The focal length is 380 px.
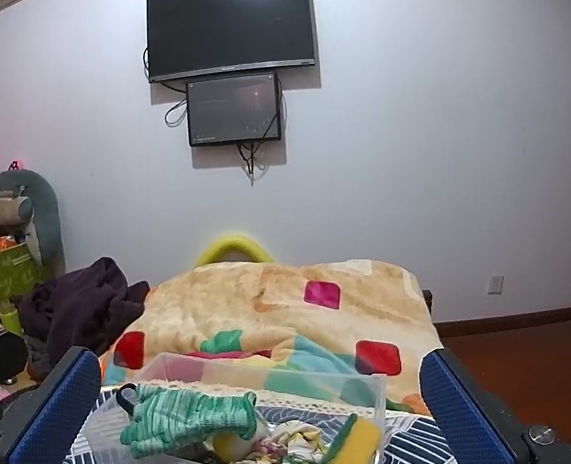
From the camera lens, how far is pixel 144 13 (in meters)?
1.510

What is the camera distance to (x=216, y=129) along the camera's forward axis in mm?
1542

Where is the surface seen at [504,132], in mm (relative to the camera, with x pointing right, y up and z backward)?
(1034, 471, -1548)

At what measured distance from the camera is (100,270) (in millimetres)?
933

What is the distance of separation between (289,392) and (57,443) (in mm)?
397

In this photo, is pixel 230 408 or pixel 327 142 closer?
pixel 230 408

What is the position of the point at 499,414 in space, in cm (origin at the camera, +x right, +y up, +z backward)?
(5.7, -4.7, -8.1)

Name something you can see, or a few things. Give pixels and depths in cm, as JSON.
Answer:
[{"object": "yellow-green sponge", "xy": [353, 450], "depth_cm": 23.8}, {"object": "floral cloth", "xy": [281, 450], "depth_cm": 27.4}]

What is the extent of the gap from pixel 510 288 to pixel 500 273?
115 mm

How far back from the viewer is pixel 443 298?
5.666 ft

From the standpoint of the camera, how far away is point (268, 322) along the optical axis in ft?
2.538

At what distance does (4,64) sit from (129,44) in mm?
834

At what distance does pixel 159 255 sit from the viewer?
1.739 m

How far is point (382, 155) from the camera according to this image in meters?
1.604

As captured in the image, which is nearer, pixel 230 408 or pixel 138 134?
pixel 230 408

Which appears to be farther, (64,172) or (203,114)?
(64,172)

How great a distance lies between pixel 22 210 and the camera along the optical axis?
59.84 inches

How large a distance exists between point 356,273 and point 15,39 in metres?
2.117
